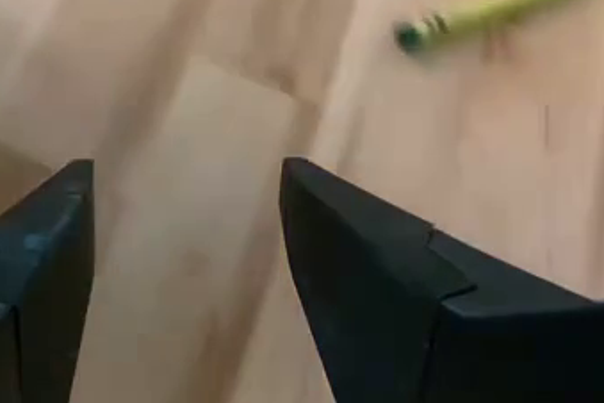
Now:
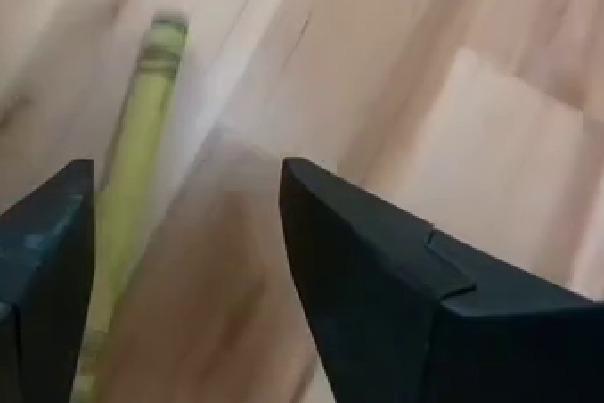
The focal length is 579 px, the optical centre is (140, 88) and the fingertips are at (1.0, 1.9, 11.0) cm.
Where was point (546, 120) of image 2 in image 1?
[262, 104]
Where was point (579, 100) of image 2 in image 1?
[290, 87]
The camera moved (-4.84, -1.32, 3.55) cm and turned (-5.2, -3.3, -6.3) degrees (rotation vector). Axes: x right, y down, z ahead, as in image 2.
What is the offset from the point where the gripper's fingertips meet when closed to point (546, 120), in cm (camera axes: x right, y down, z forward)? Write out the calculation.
In image 1: (262, 104)
Lens distortion: small
Corrected for the turn = (262, 104) rotated by (5.2, 3.3, 6.3) degrees = (298, 67)
Parallax in x = 298 - 546 = -248 px
Pixels from centre = 298 - 140 = 158 px
Depth = (focal length * move right - pixels from centre * move ahead) / parallax = (579 * (-4.84) - 158 * 3.55) / (-248) = (-2802.36 - 560.9) / (-248) = -3363.26 / (-248) = 13.6 cm
Right of the camera = (x - centre x) * depth / focal length = (546 - 140) * 13.6 / 579 = 9.5 cm
Down from the camera = (y - centre y) * depth / focal length = (120 - 88) * 13.6 / 579 = 0.8 cm
From the fingertips = (right, down, depth) - fingertips = (9.5, 0.8, 13.6) - (1.0, 1.9, 11.0) = (8.5, -1.1, 2.6) cm
Between the fingers? no
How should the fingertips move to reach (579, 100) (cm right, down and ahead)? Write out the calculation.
In image 1: (290, 87)
Lens distortion: small
Corrected for the turn = (290, 87) rotated by (5.2, 3.3, 6.3) degrees = (329, 53)
Parallax in x = 329 - 579 = -250 px
Pixels from centre = 329 - 140 = 189 px
Depth = (focal length * move right - pixels from centre * move ahead) / parallax = (579 * (-4.84) - 189 * 3.55) / (-250) = (-2802.36 - 670.95) / (-250) = -3473.31 / (-250) = 13.9 cm
Right of the camera: about 10.7 cm
Down from the camera: about 0.3 cm
From the fingertips = (right, down, depth) - fingertips = (10.7, 0.3, 13.9) - (1.0, 1.9, 11.0) = (9.7, -1.6, 2.9) cm
Between the fingers? no
